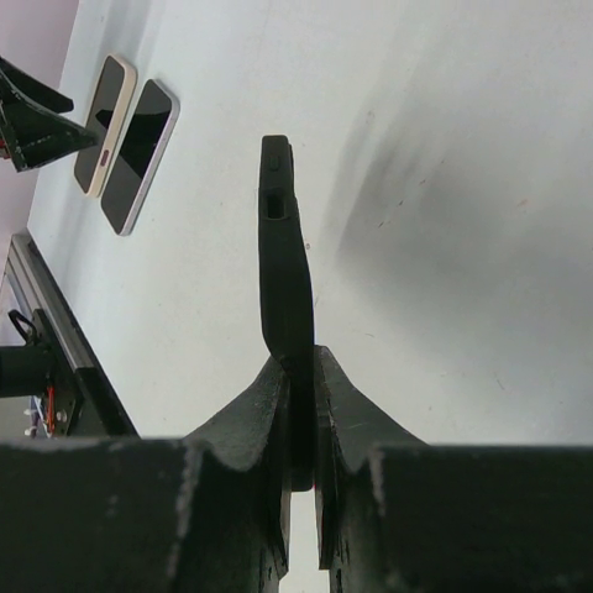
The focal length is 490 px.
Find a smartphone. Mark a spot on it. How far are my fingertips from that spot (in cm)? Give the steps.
Where the fingertips would meet: at (303, 354), depth ≈ 14.9 cm
Smartphone: at (148, 132), depth ≈ 45.8 cm
Forward = object depth − fingertip depth = 45.8 − 14.9 = 30.9 cm
Right of the fingertips ≈ -14.9 cm
Down from the fingertips ≈ -17.6 cm
Straight-line distance = √(forward² + right² + down²) = √(30.9² + (-14.9)² + (-17.6)²) = 38.6 cm
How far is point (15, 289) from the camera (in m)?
0.764
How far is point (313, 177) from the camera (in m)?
0.307
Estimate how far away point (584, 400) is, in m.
0.191
